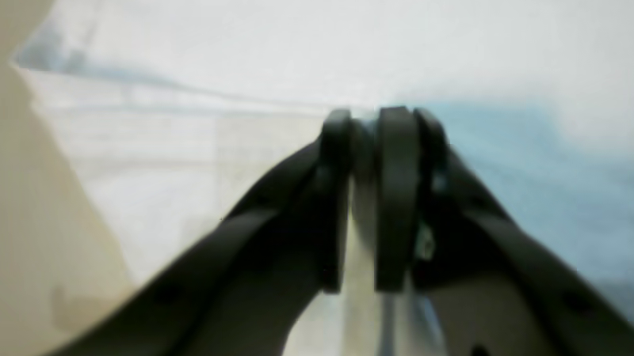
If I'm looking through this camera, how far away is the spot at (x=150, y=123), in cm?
The spot at (x=150, y=123) sits about 17.2 cm away.

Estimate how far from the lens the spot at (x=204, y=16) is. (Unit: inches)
Roughly 6.4 in.

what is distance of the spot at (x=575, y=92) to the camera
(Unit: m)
Looks like 0.116 m.

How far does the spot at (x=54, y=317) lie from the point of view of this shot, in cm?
Around 19.0 cm.

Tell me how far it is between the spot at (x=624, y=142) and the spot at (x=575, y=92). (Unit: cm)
Around 2.0 cm, point to point.

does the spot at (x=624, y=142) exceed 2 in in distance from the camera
yes

